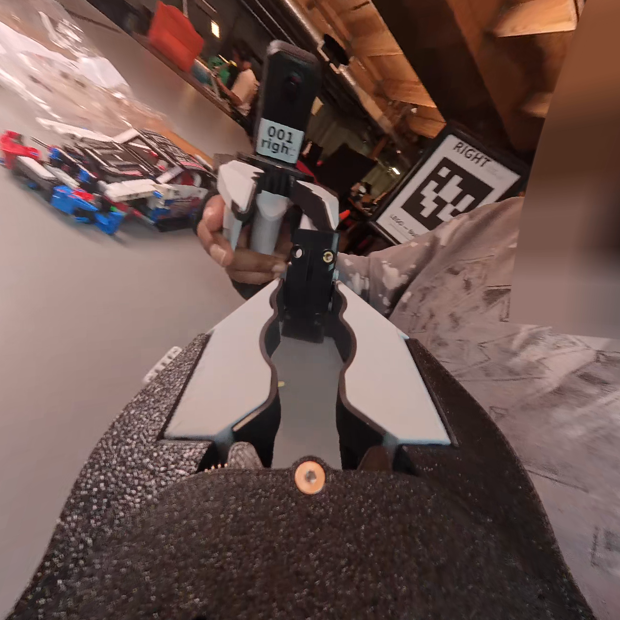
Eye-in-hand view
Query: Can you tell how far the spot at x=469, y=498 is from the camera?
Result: Approximately 5.2 centimetres.
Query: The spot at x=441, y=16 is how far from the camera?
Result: Approximately 303.6 centimetres.
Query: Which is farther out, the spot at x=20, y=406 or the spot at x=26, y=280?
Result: The spot at x=26, y=280.
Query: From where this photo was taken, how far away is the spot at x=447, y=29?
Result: Approximately 311.8 centimetres.
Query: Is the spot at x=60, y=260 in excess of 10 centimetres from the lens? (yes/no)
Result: Yes.
